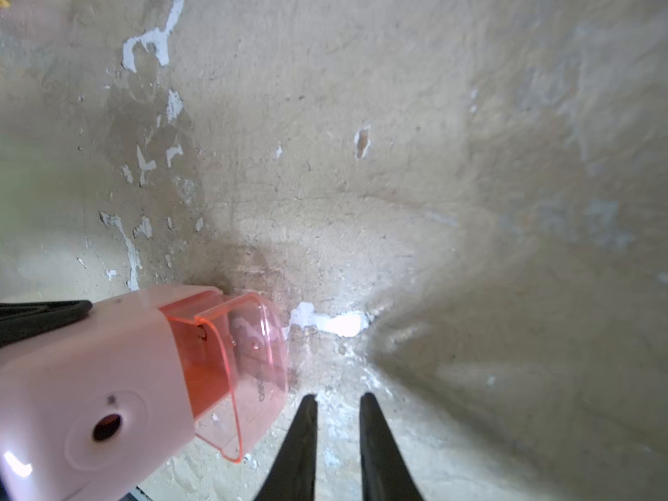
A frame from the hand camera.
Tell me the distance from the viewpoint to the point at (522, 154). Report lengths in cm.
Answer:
7.7 cm
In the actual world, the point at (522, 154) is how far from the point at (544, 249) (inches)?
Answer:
1.0 in
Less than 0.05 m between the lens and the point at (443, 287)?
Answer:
no
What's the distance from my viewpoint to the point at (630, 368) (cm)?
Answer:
7.2 cm
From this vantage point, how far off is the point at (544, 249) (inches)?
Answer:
3.1 in
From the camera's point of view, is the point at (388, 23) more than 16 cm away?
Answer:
no
